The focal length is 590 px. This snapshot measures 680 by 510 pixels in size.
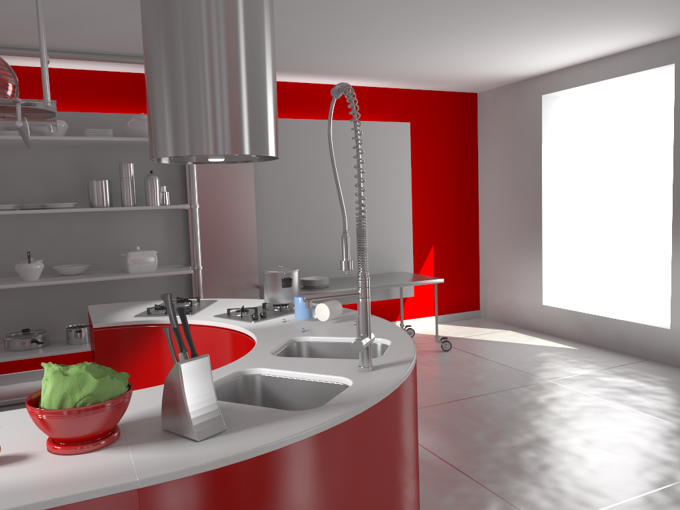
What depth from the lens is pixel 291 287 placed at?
2.94 m

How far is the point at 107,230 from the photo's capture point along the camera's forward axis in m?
4.86

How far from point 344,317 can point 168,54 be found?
144 cm

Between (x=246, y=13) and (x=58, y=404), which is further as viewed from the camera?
(x=246, y=13)

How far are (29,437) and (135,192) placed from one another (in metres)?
3.35

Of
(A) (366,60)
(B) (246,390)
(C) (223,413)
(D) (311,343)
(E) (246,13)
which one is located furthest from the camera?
(A) (366,60)

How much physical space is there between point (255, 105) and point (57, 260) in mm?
2793

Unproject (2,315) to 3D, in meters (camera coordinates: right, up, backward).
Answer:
(-2.62, -0.47, -4.58)

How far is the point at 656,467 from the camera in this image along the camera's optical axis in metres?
3.03

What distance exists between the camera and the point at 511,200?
20.8 feet

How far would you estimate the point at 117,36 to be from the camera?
404cm

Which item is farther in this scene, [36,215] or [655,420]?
[36,215]

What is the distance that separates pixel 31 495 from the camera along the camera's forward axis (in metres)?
1.12

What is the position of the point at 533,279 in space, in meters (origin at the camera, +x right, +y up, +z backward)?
(2.01, -0.25, -6.12)

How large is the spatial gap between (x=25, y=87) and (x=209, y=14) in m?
2.95

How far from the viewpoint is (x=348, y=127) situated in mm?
5730

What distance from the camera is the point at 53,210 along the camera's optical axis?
4.16 meters

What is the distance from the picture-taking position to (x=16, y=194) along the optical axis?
4559mm

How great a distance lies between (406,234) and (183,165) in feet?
7.67

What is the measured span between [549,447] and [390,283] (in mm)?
2176

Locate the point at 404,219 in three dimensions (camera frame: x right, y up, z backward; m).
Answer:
(0.66, 0.37, -6.07)

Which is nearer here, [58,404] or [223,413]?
[58,404]

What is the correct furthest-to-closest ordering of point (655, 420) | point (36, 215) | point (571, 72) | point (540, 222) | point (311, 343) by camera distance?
point (540, 222) → point (571, 72) → point (36, 215) → point (655, 420) → point (311, 343)
